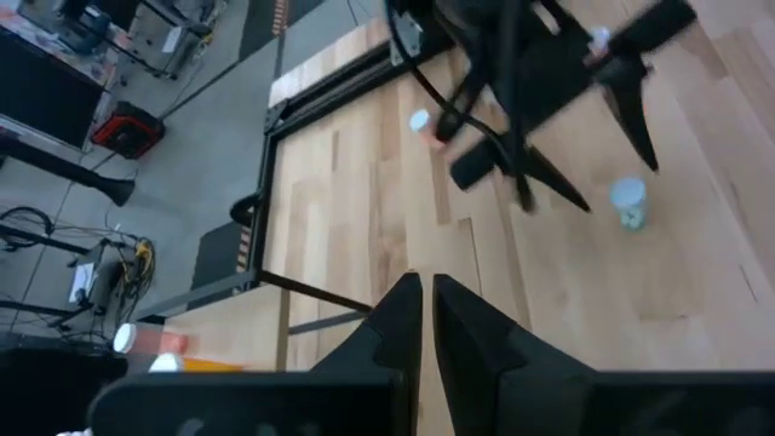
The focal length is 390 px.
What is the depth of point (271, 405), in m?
0.036
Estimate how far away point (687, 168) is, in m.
0.342
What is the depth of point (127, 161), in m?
3.480
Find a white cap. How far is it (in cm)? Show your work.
Pixel: (125, 337)
Opposite edges: (120, 351), (129, 324)
Apparent span = √((129 - 120)² + (351 - 324)²) = 28 px
Physical span ≈ 2.6 cm
Distance = focal length × physical span / apparent span = 390 × 2.6 / 28 = 36.2 cm
